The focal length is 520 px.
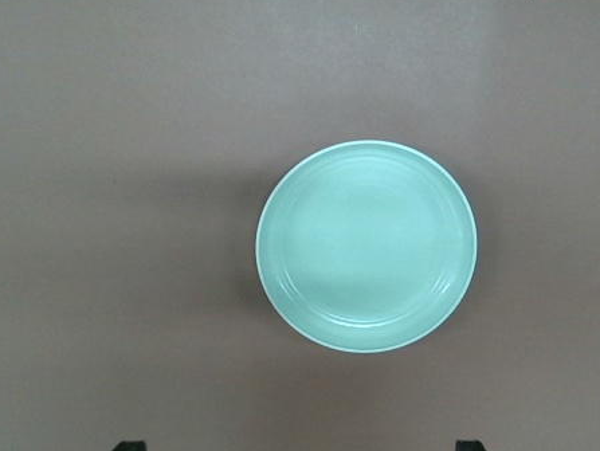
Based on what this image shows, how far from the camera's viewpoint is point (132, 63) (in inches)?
18.15

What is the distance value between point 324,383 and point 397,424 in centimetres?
9.2

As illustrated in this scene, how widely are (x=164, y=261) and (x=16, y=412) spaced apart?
9.14 inches

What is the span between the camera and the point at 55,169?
1.589ft

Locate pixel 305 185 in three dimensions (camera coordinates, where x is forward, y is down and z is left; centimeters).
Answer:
(47.0, -3.5, -0.5)

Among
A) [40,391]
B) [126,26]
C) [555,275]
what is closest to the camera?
[126,26]

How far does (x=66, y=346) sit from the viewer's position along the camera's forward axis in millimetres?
523

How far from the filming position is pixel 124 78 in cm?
46.4

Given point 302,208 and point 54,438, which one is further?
point 54,438

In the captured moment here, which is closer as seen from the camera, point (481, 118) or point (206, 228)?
point (481, 118)

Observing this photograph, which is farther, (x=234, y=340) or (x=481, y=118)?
(x=234, y=340)

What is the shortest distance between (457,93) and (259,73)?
172 millimetres

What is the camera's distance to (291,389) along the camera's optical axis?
0.53 m

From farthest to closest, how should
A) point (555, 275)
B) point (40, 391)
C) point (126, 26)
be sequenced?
point (40, 391) > point (555, 275) > point (126, 26)

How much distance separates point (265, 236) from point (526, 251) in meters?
0.25

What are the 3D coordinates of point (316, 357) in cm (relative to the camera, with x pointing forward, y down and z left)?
(51.5, 13.3, -1.6)

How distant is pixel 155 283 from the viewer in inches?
19.88

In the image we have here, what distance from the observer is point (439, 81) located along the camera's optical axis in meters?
0.45

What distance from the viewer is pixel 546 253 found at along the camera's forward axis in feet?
1.58

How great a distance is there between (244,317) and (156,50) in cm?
25.3

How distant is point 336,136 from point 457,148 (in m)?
0.11

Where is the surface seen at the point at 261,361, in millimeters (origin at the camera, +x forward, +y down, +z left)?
(519, 137, 39)

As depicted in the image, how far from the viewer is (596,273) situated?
48.4 centimetres
